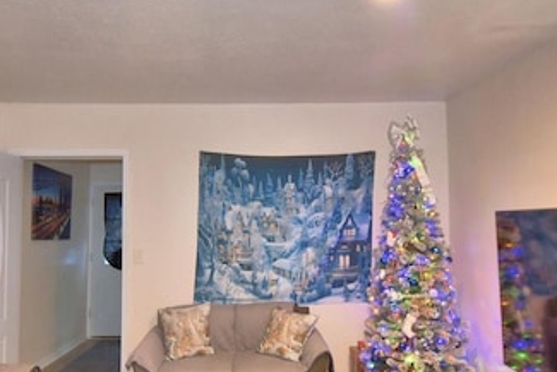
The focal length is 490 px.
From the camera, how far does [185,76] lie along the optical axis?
3513 mm

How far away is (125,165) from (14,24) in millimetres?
1843

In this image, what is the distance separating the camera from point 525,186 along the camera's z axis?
10.6ft

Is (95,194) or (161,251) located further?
(95,194)

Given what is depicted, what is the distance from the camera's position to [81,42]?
2.83 metres

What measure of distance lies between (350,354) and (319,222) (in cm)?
117

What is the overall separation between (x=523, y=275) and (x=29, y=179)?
4.35m

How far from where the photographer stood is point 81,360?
5.29 m

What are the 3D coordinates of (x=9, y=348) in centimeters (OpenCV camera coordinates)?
(-221, 134, 384)

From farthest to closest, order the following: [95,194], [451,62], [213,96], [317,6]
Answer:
[95,194] > [213,96] > [451,62] > [317,6]

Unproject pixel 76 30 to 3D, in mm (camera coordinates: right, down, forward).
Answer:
(-1113, -850, 2656)

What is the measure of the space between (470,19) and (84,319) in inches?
229

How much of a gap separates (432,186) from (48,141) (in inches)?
137

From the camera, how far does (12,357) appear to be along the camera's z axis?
3873mm

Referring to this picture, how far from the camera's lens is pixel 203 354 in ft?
12.1

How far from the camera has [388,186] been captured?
13.7 feet

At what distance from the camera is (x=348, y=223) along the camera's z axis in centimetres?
434

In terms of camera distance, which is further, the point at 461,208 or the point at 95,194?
the point at 95,194

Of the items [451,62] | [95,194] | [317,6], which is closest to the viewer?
[317,6]

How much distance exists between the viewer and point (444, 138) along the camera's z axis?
14.7ft

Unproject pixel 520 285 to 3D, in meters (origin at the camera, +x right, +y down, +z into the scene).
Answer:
(1.34, 0.56, 2.74)

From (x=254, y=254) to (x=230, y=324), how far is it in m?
0.65
